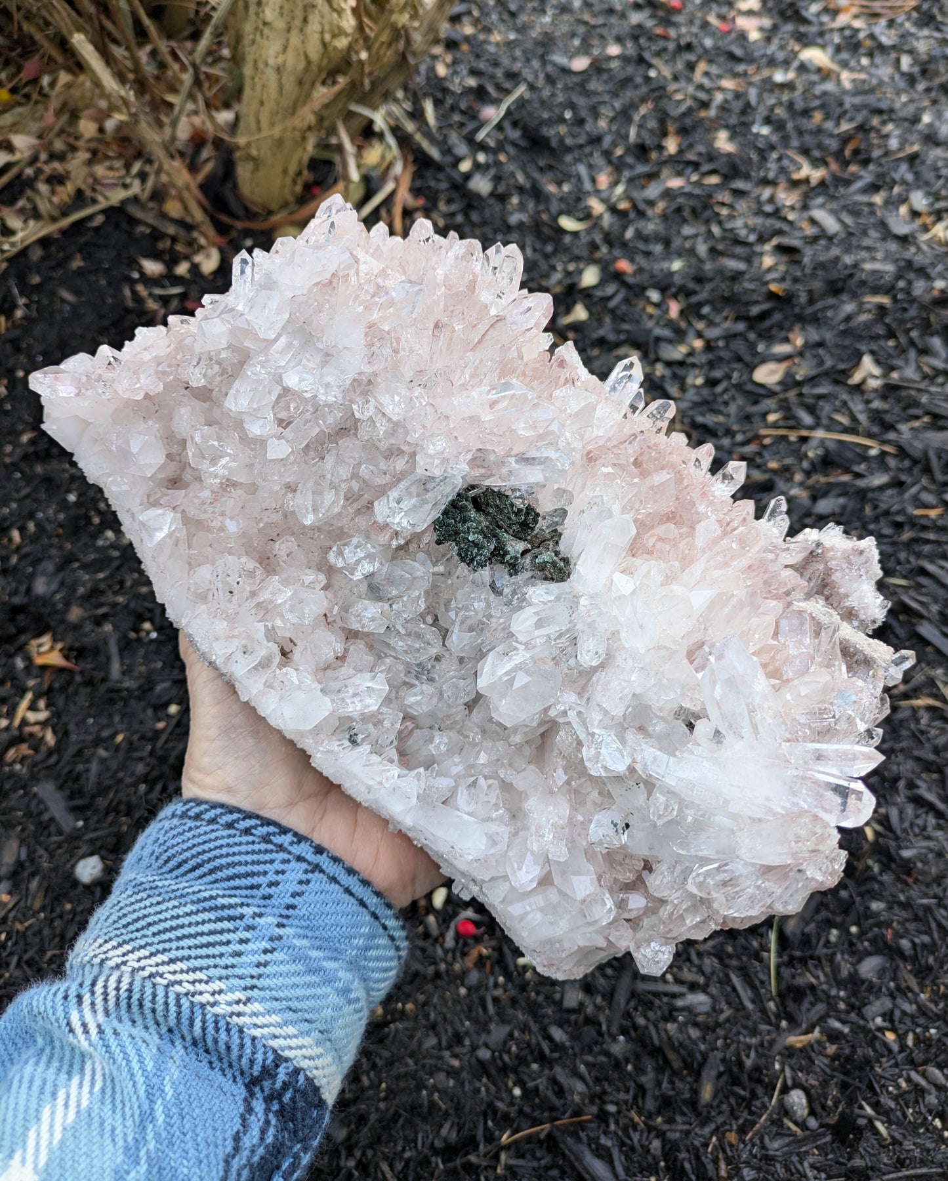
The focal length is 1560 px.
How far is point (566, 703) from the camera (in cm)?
53.4
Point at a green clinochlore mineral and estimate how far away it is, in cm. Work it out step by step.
Pixel: (502, 534)
Endpoints: (444, 510), (568, 561)
Span in pixels = sqrt((568 - 444)^2 + (561 - 510)^2) = 134 px
Actual span: about 4.6 cm
Distance from the camera = focal length * actual span / span in pixels = 1560 * 4.6 / 134 = 53.6 cm
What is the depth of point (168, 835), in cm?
57.6
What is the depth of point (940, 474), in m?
0.82
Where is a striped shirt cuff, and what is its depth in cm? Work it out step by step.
Pixel: (252, 932)
Endpoints: (124, 866), (382, 998)
Span in pixels = sqrt((382 - 124)^2 + (998 - 866)^2) = 290 px
Actual span: about 10.3 cm
Distance from the camera = focal length * actual span / span in pixels = 1560 * 10.3 / 290 = 55.4 cm
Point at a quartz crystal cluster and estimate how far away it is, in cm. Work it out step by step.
Pixel: (493, 590)
Endpoints: (168, 325), (841, 868)
Span in pixels = sqrt((841 - 168)^2 + (868 - 325)^2) = 865 px
Actual span: about 30.1 cm
Distance from the camera = focal length * actual span / span in pixels = 1560 * 30.1 / 865 = 54.3 cm
